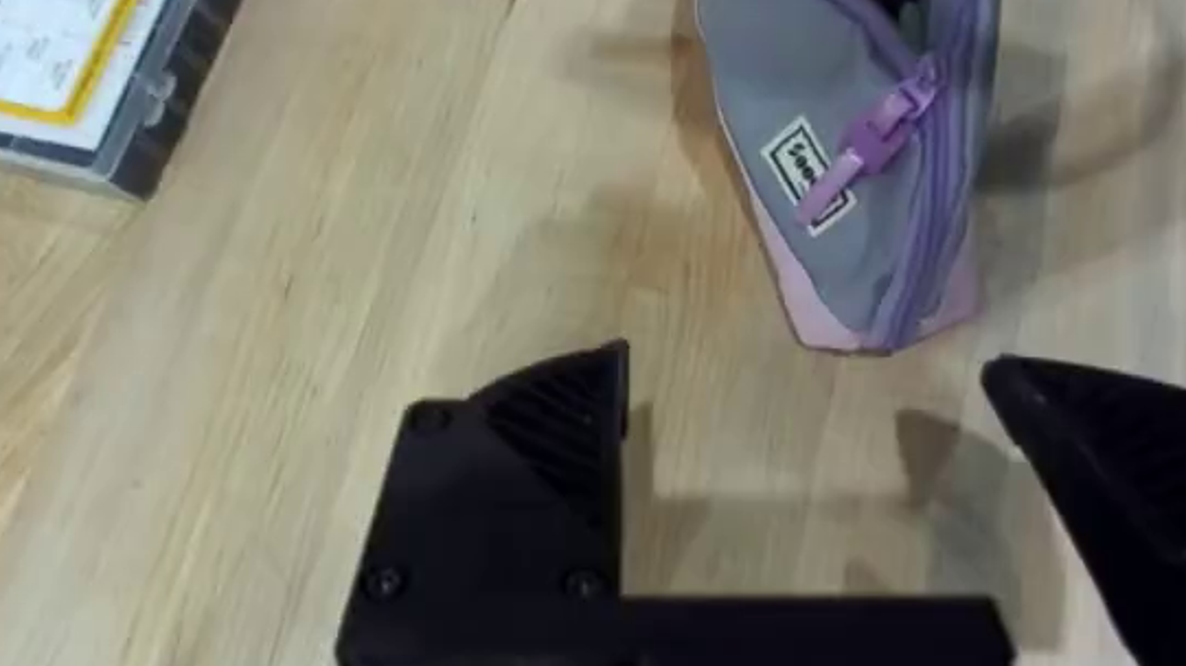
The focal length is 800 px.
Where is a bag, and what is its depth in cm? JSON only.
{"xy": [812, 73], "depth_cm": 28.0}
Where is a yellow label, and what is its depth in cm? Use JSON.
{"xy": [66, 29], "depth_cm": 36.1}
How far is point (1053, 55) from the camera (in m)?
0.348
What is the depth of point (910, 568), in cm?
29.2
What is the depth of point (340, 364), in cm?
33.9
